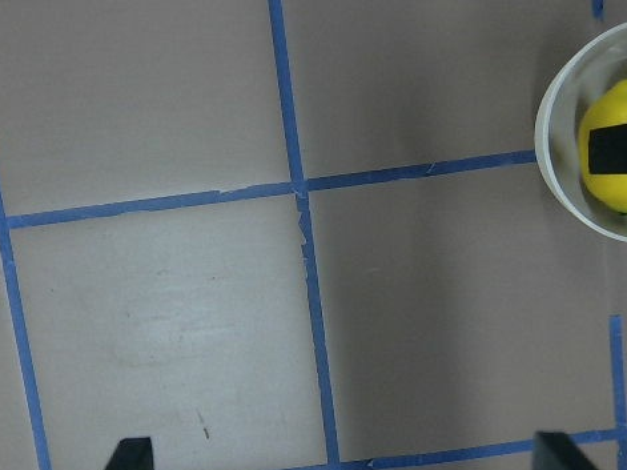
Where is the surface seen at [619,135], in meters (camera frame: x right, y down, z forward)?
(0.165, -0.054, 0.338)

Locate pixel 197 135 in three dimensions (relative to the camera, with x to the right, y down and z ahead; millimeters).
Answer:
(-91, -78, 479)

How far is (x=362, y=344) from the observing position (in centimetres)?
50.8

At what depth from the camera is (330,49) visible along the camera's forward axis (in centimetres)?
47.3

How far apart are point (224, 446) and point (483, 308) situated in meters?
0.243

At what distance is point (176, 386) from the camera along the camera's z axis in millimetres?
508

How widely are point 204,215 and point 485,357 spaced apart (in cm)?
25.6

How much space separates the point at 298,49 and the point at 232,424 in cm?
30.8

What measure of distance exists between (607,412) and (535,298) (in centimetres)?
11.6

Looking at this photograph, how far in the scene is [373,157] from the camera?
1.594 ft

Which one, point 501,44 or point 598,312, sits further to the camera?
point 598,312

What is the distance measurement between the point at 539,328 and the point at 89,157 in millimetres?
386

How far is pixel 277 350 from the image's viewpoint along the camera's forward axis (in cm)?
50.6

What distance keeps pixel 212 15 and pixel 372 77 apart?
131mm

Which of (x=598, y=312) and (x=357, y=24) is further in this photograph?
(x=598, y=312)

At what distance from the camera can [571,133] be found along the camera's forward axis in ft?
1.596

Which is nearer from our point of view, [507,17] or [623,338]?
[507,17]

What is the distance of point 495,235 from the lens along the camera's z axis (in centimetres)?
49.8

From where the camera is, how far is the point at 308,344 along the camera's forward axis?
0.506 metres

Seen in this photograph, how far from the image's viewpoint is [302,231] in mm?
493

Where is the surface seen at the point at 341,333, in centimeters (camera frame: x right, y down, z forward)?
(2.3, 8.0, 50.6)
